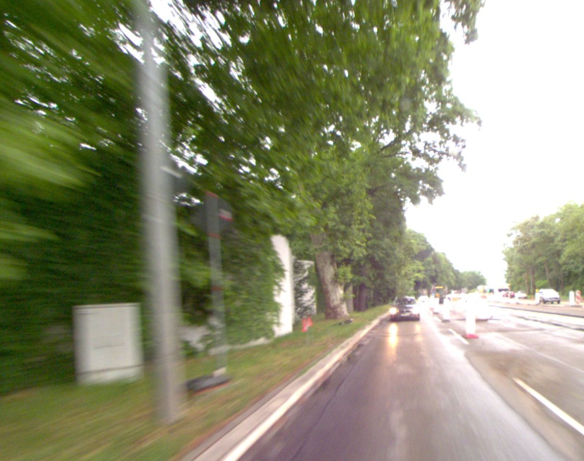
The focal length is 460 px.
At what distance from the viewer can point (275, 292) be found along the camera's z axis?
1952 centimetres

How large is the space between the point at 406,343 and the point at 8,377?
10.1 metres

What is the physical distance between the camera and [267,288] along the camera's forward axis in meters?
15.8

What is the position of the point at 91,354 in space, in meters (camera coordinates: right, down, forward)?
(-3.14, 2.08, 8.44)

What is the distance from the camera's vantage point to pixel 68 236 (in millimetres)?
9027

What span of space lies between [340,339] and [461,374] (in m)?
6.87

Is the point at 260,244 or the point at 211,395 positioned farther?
the point at 260,244

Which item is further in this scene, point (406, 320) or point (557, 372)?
point (406, 320)

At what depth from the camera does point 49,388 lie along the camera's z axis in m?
8.49

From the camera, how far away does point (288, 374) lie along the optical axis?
340 inches

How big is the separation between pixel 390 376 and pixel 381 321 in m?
18.4

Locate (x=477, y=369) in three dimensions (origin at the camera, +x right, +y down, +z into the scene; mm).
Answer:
(3851, 2862, 8795)

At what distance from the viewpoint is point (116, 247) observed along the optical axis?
9.32 meters

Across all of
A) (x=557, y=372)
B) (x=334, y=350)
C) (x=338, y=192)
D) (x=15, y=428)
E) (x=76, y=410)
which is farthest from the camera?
(x=338, y=192)

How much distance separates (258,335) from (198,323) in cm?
198

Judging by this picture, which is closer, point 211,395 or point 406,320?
point 211,395

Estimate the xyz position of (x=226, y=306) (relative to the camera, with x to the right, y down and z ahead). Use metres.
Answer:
(-1.58, 2.08, 13.08)

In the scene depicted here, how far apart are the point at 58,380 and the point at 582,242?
6060 centimetres

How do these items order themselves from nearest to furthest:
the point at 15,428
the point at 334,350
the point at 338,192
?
the point at 15,428
the point at 334,350
the point at 338,192

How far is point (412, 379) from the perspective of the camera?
852 cm

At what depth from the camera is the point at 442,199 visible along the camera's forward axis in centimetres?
4253

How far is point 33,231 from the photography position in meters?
8.61

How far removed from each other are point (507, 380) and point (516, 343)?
5.77 meters
